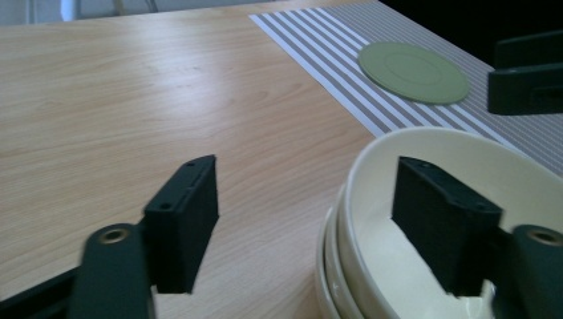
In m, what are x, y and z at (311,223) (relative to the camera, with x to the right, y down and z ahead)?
(0.024, 0.052, 0.234)

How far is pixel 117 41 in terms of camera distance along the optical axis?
0.379 meters

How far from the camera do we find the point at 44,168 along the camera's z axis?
0.238m

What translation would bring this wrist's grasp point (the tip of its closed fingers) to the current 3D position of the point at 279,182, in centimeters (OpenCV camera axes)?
(-1.2, 1.3, 14.4)

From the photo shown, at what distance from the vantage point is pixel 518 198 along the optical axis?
15.4 cm

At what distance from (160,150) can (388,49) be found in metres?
0.372

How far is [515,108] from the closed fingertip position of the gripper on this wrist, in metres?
0.122

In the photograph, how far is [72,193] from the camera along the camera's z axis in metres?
0.226

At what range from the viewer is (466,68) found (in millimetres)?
451

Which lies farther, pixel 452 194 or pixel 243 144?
pixel 243 144

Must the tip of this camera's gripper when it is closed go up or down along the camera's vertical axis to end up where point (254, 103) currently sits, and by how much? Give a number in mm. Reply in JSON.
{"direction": "up", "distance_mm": 72}

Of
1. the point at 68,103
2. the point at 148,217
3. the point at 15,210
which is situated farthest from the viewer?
the point at 68,103

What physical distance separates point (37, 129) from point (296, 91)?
26.6cm

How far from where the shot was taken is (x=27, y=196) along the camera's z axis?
8.64 inches

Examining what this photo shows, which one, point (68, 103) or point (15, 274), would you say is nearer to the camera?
point (15, 274)

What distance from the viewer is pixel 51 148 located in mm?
252

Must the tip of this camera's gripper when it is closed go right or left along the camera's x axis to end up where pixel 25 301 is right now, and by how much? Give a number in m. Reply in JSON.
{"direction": "left", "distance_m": 0.061}

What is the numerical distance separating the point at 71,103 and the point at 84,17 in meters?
1.612

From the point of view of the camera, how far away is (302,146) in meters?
0.291

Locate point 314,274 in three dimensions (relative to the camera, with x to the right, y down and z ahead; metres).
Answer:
(0.023, 0.083, 0.207)

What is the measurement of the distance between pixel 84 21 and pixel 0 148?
9.64 inches

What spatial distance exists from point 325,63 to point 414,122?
14.8 cm

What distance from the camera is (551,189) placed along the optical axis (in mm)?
145

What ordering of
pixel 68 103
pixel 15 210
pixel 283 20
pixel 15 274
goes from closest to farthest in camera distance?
pixel 15 274
pixel 15 210
pixel 68 103
pixel 283 20

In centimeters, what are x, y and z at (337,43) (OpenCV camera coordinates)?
(8.8, -18.3, 45.1)

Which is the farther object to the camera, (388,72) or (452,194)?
(388,72)

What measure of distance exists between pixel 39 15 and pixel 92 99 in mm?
1910
